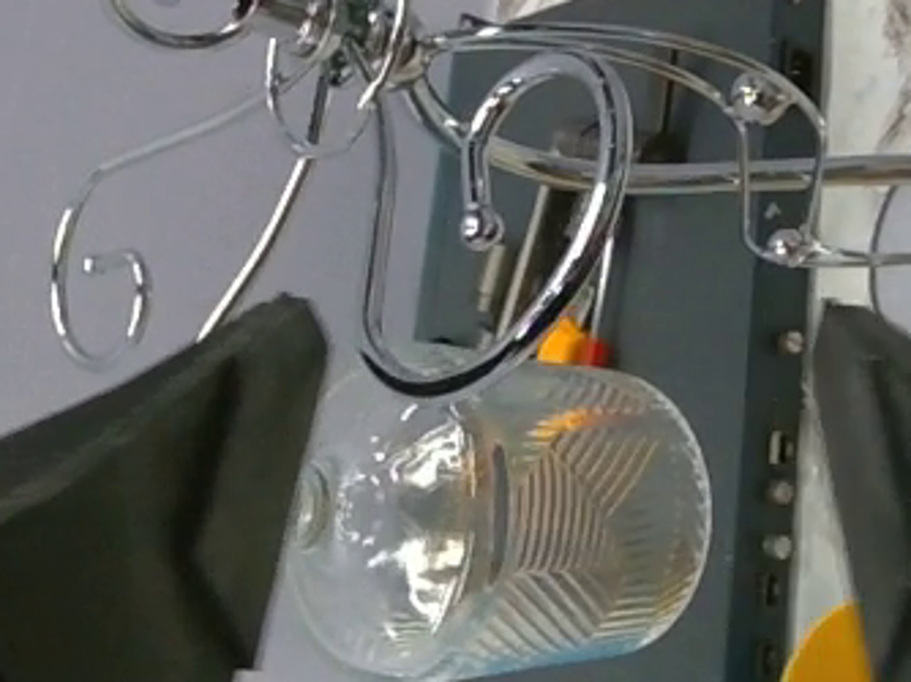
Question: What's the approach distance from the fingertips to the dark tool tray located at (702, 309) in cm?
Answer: 20.7

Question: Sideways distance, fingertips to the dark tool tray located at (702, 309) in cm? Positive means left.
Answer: -5.0

